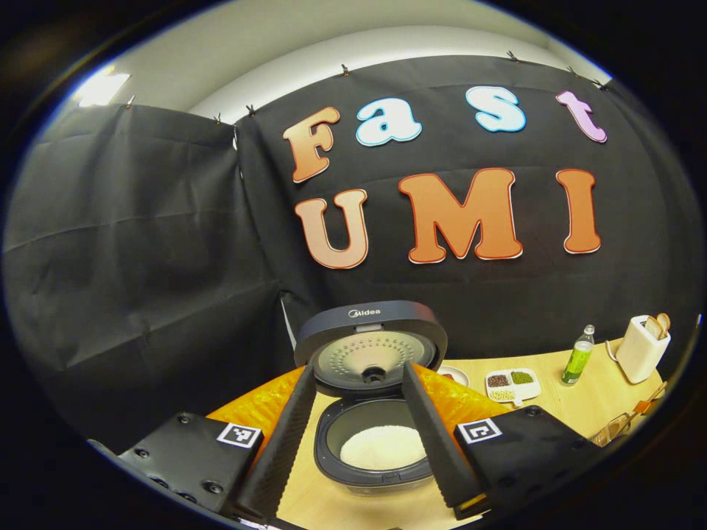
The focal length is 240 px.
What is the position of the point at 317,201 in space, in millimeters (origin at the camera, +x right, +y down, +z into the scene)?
(-133, -272, 846)

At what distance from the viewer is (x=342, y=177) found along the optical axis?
2.570 ft

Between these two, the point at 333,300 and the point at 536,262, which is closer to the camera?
the point at 536,262

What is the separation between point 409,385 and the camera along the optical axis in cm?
12.0

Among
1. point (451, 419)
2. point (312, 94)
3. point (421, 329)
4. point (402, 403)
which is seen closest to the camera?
point (451, 419)

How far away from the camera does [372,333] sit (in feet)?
0.953

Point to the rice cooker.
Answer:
(374,471)

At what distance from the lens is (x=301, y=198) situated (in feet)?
2.907

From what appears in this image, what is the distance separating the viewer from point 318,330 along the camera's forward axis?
26.3 centimetres

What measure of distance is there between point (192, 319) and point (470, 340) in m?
0.940

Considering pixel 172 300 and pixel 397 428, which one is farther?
pixel 172 300

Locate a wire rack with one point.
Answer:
(609, 430)

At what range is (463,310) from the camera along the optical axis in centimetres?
69.0

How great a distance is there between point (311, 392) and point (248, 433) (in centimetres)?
7.1

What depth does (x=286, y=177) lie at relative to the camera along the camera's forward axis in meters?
0.896

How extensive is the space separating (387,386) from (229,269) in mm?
741

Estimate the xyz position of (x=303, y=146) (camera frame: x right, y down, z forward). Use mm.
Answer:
(-203, -550, 829)

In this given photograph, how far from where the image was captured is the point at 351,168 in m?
0.759

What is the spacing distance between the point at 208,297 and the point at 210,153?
72.0 cm
